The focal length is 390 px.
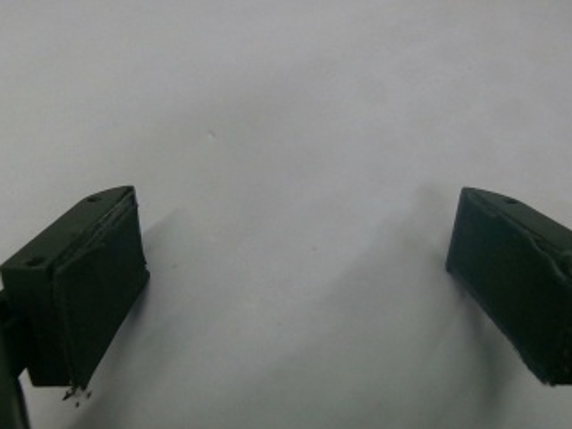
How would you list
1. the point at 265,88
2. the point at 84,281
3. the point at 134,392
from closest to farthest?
the point at 84,281 < the point at 134,392 < the point at 265,88

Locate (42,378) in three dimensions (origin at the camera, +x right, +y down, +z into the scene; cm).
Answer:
(-4.0, 2.7, 6.2)

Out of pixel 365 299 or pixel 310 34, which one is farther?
pixel 310 34

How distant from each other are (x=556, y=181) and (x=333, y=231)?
69 millimetres

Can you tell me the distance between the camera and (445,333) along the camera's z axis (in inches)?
3.83

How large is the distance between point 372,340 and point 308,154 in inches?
2.19

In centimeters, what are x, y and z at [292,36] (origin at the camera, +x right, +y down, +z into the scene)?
(0.2, -6.3, 13.8)

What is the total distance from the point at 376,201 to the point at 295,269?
0.03m

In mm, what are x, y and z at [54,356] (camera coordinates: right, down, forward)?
(-38, 23, 61)

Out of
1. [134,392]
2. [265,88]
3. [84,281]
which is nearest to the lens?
[84,281]

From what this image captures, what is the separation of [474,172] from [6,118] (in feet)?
0.48

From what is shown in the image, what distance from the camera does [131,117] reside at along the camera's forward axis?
0.12 m

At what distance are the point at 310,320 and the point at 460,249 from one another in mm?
40

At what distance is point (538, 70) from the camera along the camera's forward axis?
136 millimetres

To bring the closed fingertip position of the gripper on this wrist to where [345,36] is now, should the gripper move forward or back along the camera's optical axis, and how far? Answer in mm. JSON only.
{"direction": "forward", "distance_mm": 27}

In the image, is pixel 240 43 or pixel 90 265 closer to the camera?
pixel 90 265

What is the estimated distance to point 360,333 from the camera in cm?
9.6

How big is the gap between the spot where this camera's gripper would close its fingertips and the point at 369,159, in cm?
2.7

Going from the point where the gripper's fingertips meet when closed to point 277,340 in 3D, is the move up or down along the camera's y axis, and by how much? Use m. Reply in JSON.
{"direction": "down", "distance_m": 0.029}

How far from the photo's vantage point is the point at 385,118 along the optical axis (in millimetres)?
124

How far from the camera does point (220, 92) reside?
0.13 m

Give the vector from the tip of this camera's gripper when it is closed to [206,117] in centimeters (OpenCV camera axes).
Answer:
(-3.1, -3.3, 1.0)

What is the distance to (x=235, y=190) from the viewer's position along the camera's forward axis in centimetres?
11.1

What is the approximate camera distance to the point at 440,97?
0.13 m

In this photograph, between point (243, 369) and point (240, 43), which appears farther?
point (240, 43)

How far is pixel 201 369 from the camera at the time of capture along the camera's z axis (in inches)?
3.59

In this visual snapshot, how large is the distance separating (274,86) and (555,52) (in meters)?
0.10
